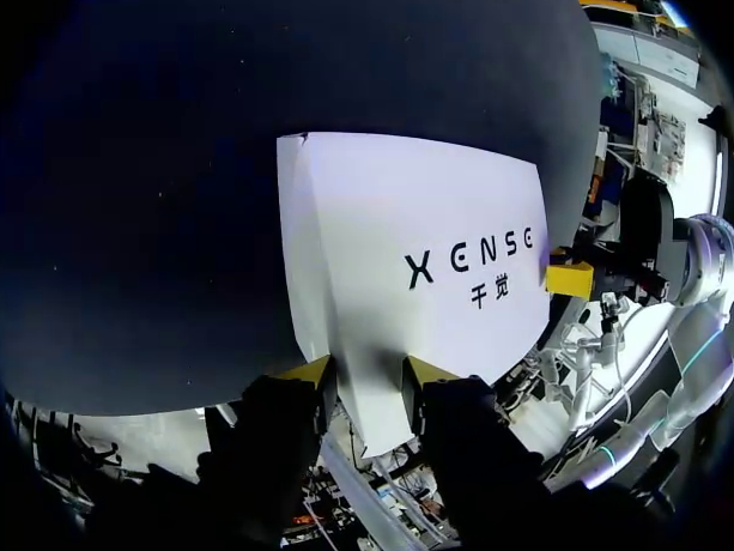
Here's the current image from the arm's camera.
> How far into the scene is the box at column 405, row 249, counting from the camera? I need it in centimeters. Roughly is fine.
The depth is 11cm.
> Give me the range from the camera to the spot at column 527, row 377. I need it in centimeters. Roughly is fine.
It's 162cm away.
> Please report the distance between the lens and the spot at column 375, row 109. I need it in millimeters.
The camera is 127mm from the spot at column 375, row 109.
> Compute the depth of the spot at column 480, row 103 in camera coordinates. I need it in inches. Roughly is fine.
I'd estimate 6in.
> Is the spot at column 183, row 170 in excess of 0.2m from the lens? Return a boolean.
false
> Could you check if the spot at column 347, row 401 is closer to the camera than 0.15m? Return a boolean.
true
